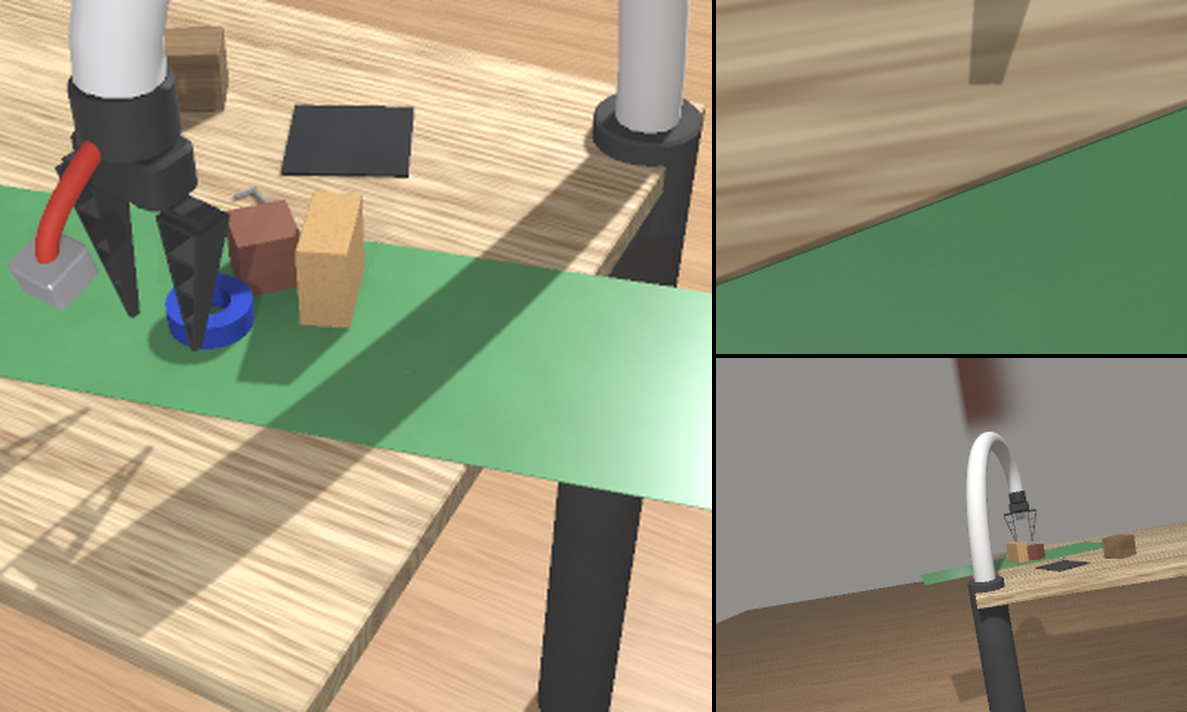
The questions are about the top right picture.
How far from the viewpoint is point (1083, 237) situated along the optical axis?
0.146 meters

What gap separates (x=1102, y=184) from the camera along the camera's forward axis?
0.144 metres

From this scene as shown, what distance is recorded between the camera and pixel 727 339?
5.51 inches

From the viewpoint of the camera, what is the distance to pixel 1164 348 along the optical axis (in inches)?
5.98

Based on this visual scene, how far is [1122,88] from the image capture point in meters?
0.142

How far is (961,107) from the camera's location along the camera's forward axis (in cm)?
13.9

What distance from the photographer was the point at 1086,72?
0.141 meters
